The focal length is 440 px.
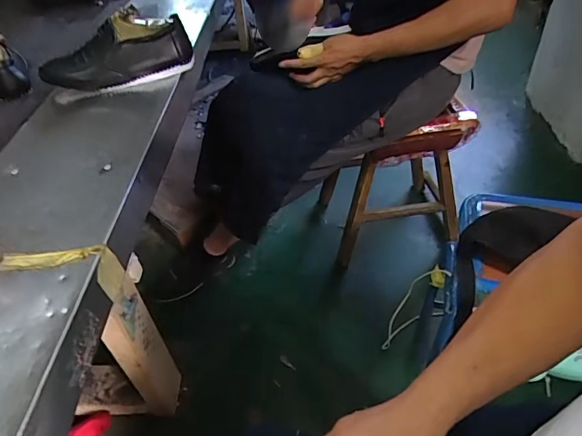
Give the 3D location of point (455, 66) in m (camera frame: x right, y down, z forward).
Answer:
(0.369, -0.340, 0.998)

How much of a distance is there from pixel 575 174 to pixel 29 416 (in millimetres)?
1793

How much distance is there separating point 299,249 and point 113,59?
81.6 centimetres

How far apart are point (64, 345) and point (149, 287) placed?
0.947 m

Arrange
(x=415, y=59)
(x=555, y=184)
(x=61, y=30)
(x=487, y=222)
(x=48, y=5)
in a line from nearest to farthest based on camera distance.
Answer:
(x=487, y=222) < (x=415, y=59) < (x=61, y=30) < (x=48, y=5) < (x=555, y=184)

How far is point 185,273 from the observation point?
1.317 m

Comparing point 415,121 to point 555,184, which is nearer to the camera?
point 415,121

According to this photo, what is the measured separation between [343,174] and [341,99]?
0.449 meters

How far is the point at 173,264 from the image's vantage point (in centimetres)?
134.5

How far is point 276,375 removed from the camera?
1084mm

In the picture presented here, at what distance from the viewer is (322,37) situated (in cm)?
96.1

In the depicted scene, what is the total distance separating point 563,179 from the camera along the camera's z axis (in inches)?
63.62

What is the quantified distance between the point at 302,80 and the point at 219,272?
24.41 inches

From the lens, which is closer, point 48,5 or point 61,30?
point 61,30

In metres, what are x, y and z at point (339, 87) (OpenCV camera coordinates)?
(0.108, -0.293, 0.989)

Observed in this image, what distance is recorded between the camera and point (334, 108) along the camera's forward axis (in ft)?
3.331

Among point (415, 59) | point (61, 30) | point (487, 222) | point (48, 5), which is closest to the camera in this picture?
point (487, 222)

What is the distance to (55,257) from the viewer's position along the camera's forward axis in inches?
17.98

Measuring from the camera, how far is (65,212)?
0.532 metres

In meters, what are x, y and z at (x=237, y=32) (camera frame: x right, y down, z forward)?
(-0.282, -0.979, 2.310)

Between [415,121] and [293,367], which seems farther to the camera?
[293,367]

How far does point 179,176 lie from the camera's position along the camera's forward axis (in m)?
1.527

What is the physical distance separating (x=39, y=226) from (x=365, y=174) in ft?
2.546
